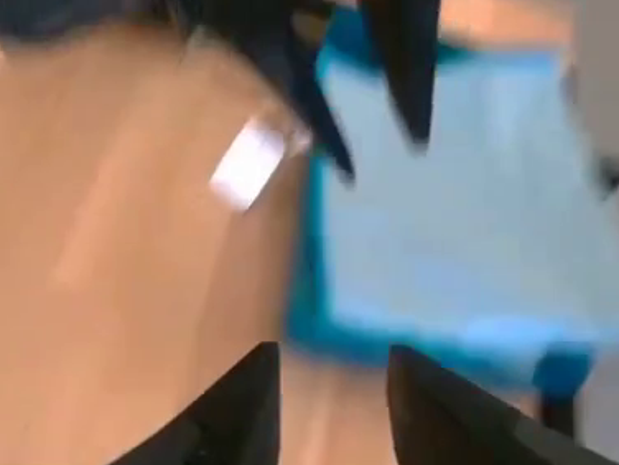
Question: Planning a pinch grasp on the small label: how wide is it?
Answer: Something like 1.4 inches.

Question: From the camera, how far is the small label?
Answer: About 16.0 inches.

